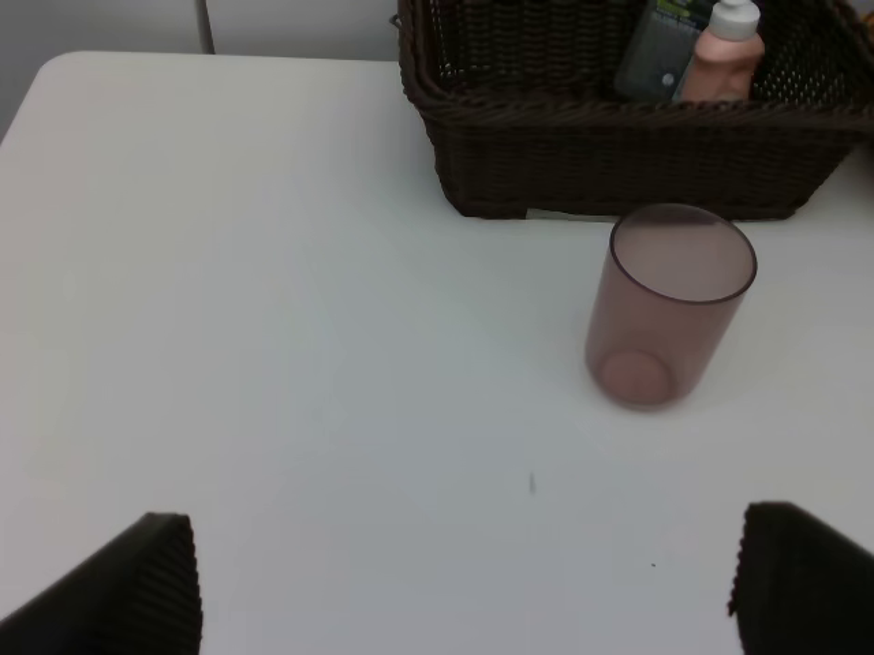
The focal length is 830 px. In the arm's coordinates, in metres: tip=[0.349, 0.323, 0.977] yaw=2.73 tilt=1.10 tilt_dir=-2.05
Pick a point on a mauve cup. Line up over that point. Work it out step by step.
Mauve cup: pixel (668, 307)
Where the gripper would land: below the picture
Offset right in the picture ~ 0.120 m
Offset up in the picture ~ 0.194 m
Picture right, in the arm's axes = (cos(yaw), sin(yaw)) = (cos(2.73), sin(2.73)) = (-0.916, 0.400)
Picture up, in the arm's axes = (-sin(yaw), cos(yaw)) = (-0.400, -0.916)
Move = offset right * picture right + offset up * picture up = 0.120 * (-0.916, 0.400) + 0.194 * (-0.400, -0.916) = (-0.188, -0.130) m
New position = tip + move = (0.349, 0.323) + (-0.188, -0.130) = (0.161, 0.193) m
Length of the move = sqrt((-0.188)**2 + (-0.130)**2) = 0.229 m
Lined up to begin with (within 0.02 m)? 0.229 >= 0.02, so no
